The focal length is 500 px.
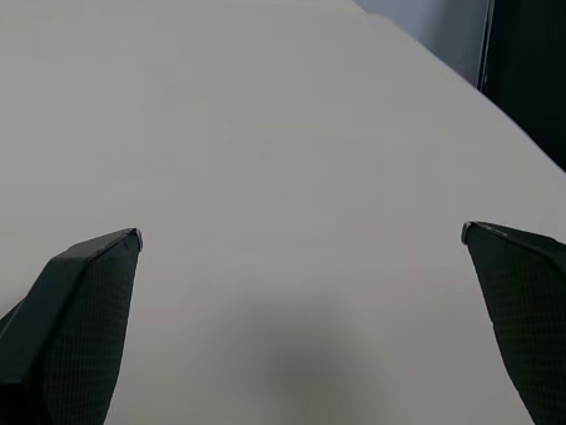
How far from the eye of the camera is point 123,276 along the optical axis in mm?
92

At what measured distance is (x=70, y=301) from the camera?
6.7 centimetres

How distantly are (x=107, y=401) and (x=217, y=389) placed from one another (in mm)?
46

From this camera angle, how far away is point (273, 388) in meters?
0.131

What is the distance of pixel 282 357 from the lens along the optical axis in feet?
0.454

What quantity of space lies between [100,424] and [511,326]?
0.237ft

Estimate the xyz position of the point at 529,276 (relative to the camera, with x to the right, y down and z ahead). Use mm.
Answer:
(40, 10, 83)

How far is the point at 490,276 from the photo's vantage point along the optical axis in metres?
0.097

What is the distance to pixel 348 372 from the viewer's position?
138 mm

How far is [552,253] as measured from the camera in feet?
0.258

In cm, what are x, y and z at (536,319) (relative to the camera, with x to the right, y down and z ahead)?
(4.1, 1.7, 8.2)

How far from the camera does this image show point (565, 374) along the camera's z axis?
0.075 metres

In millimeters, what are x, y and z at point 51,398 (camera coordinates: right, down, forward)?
(-29, 24, 61)

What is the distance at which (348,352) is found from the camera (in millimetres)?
143
